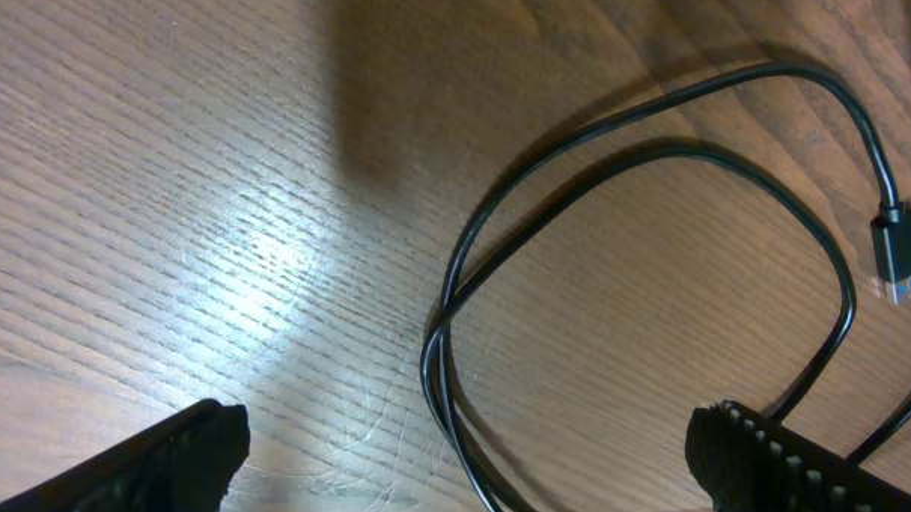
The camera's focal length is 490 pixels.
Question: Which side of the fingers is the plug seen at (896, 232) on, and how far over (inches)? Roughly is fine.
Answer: right 7

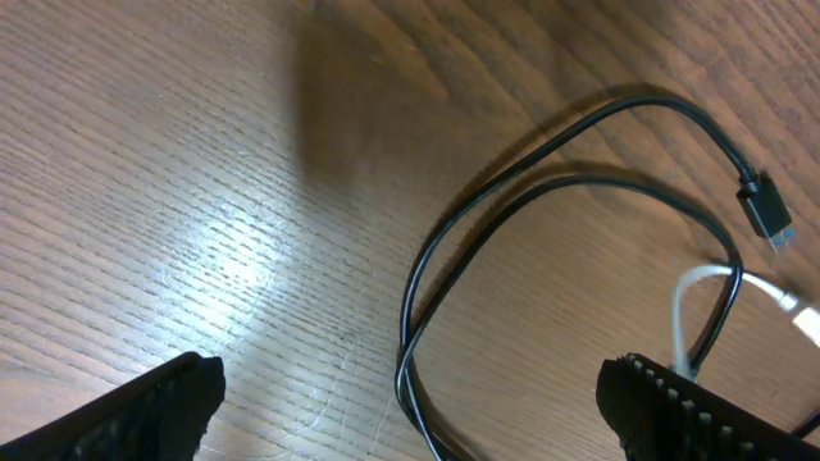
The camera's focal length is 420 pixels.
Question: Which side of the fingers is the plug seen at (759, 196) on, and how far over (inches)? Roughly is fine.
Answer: right 6

